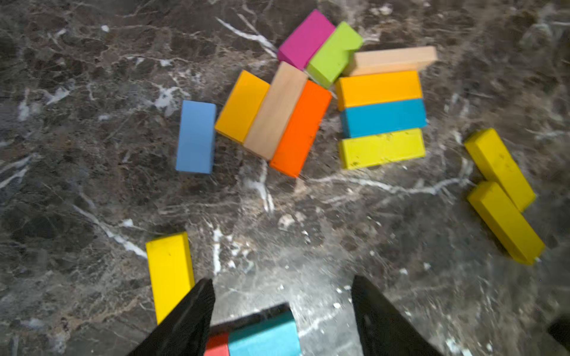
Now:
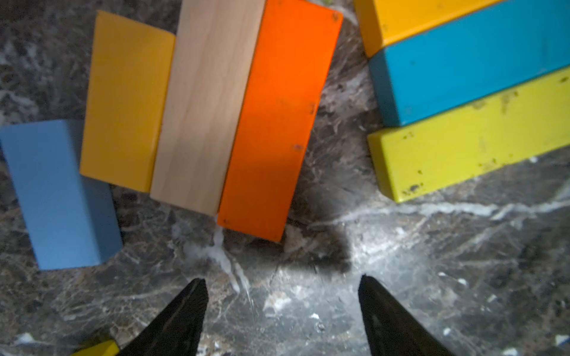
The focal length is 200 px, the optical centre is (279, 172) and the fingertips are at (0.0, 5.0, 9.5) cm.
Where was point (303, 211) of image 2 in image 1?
[306, 172]
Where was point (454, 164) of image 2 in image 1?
[371, 157]
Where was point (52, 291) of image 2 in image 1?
[159, 193]
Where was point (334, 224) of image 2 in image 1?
[319, 181]
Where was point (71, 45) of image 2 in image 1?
[217, 77]
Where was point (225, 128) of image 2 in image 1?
[282, 123]
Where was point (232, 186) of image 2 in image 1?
[281, 147]
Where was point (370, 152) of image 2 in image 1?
[338, 150]
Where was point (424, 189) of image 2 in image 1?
[359, 165]
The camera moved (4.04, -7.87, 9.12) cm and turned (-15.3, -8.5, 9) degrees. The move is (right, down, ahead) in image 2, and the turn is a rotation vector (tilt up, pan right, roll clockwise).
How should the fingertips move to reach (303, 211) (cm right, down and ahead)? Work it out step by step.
Match in image 1: (306, 172)
Lens distortion: small
With the camera's turn undone = (306, 172) rotated by (15.3, 8.5, -9) degrees = (334, 109)
Parallax in y = 109 - 211 = -102 px
Pixels from centre = 109 - 172 = -63 px
Depth = (focal length * move down - pixels from centre * move ahead) / parallax = (200 * (-7.87) - (-63) * 9.12) / (-102) = (-1574 - (-574.56)) / (-102) = -999.44 / (-102) = 9.8 cm
Right of the camera ≈ 1.2 cm
Down from the camera ≈ 1.7 cm
Offset = (right, down, depth) - fingertips = (1.2, 1.7, 9.8) - (0.0, 5.0, 9.5) = (1.2, -3.3, 0.3) cm
Would closing now pinch that exact spot? no
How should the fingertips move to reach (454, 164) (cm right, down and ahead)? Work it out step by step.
Match in image 1: (371, 157)
Lens distortion: small
With the camera's turn undone = (371, 157) rotated by (15.3, 8.5, -9) degrees = (410, 77)
Parallax in y = 77 - 164 = -87 px
Pixels from centre = 77 - 172 = -95 px
Depth = (focal length * move down - pixels from centre * move ahead) / parallax = (200 * (-7.87) - (-95) * 9.12) / (-87) = (-1574 - (-866.4)) / (-87) = -707.6 / (-87) = 8.1 cm
Right of the camera = (x - centre x) * depth / focal length = (454 - 279) * 8.1 / 200 = 7.1 cm
Down from the camera = (y - centre y) * depth / focal length = (164 - 172) * 8.1 / 200 = -0.3 cm
Offset = (right, down, depth) - fingertips = (7.1, -0.3, 8.1) - (0.0, 5.0, 9.5) = (7.1, -5.3, -1.4) cm
Would closing now pinch that exact spot? no
